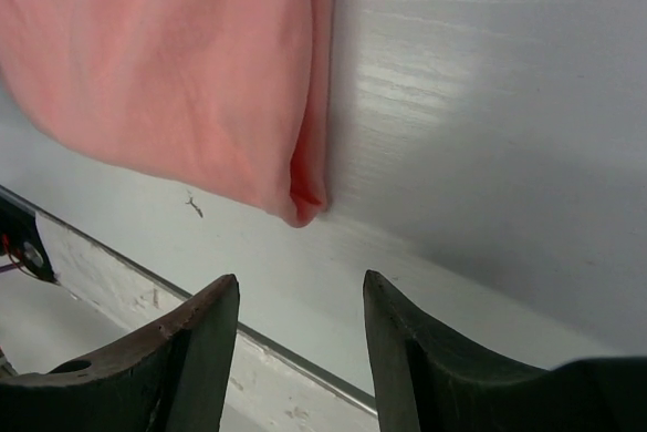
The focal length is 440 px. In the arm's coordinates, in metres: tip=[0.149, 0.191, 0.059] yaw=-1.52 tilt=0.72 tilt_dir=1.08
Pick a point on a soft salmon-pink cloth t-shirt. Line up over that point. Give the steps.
Soft salmon-pink cloth t-shirt: at (175, 67)
Spot straight below the gripper: (353, 239)
Error right in the image ≈ -0.071 m
Error up in the image ≈ 0.062 m
Image right, in the arm's axes = (cos(yaw), sin(yaw)) = (cos(-1.52), sin(-1.52)) = (0.051, -0.999)
Image up, in the arm's axes = (-sin(yaw), cos(yaw)) = (0.999, 0.051)
Move = error right * image right + error up * image up = -0.071 * (0.051, -0.999) + 0.062 * (0.999, 0.051) = (0.058, 0.074) m
Target = tip + move = (0.149, 0.191) + (0.058, 0.074) = (0.207, 0.265) m
Length of the move = sqrt(0.058^2 + 0.074^2) = 0.094 m
Already lined up (within 0.02 m)? 0.094 >= 0.02, so no
